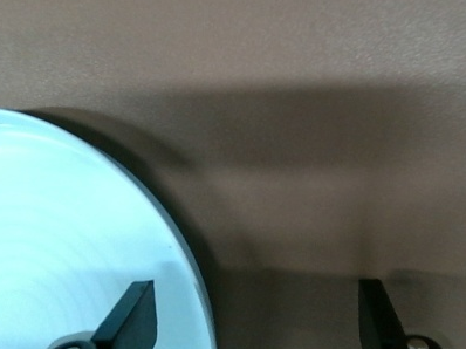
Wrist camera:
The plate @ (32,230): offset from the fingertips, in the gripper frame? 87mm left; 21mm up; 12mm forward
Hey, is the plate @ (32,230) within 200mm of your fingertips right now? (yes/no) yes
